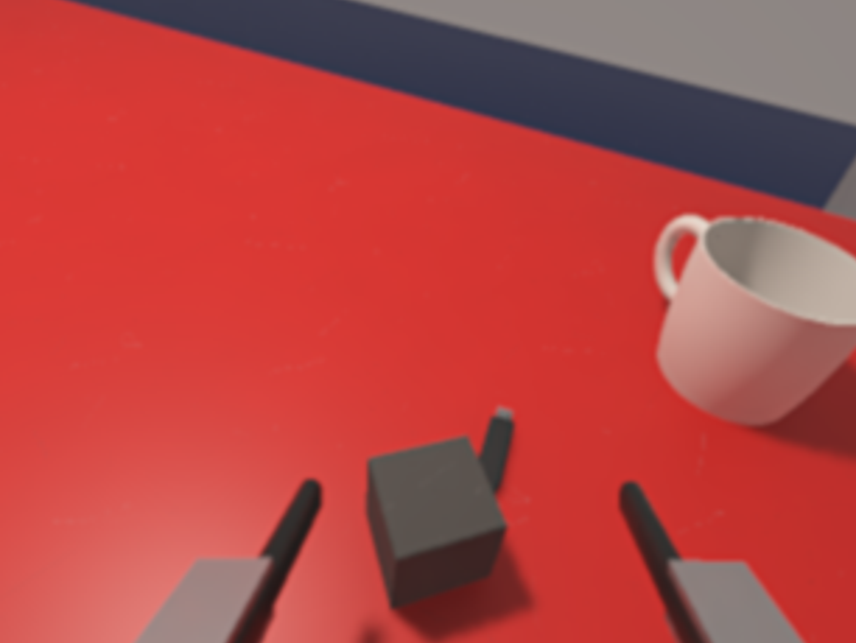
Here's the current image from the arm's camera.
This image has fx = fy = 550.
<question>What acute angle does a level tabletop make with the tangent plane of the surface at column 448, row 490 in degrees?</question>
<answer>approximately 0°</answer>
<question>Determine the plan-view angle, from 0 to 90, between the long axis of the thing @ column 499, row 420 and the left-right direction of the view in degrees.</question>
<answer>approximately 73°</answer>
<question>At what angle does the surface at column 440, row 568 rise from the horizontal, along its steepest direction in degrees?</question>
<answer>approximately 90°</answer>
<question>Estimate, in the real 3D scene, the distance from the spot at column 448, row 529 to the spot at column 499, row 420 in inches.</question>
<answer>approximately 3 in</answer>
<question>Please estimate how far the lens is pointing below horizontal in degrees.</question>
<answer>approximately 41°</answer>
